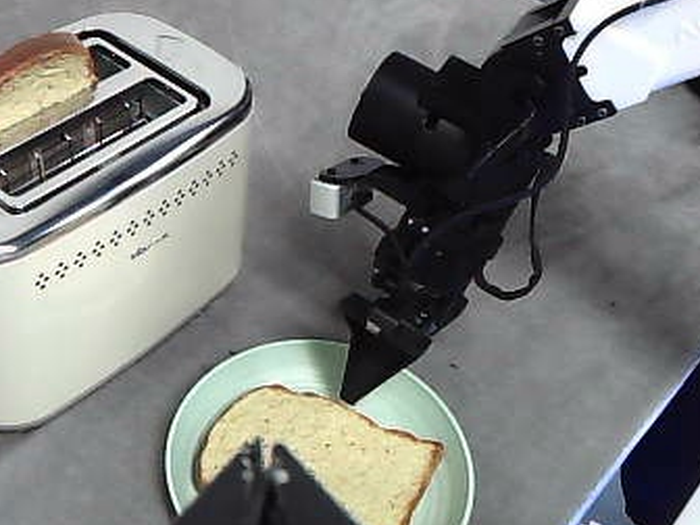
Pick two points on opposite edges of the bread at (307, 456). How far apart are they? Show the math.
True size ≈ 14.2 cm
Edges: (215, 423), (421, 497)
Size in the image = sqrt((421 - 215)^2 + (497 - 423)^2) = 219 px
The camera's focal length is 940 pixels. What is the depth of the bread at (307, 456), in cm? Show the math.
Distance = focal length * true size / size in the image = 940 * 14.2 / 219 = 60.9 cm
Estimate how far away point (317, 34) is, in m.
0.986
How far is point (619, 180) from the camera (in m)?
0.853
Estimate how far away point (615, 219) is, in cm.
81.7
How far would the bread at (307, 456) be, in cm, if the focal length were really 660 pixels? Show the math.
Distance = focal length * true size / size in the image = 660 * 14.2 / 219 = 42.8 cm
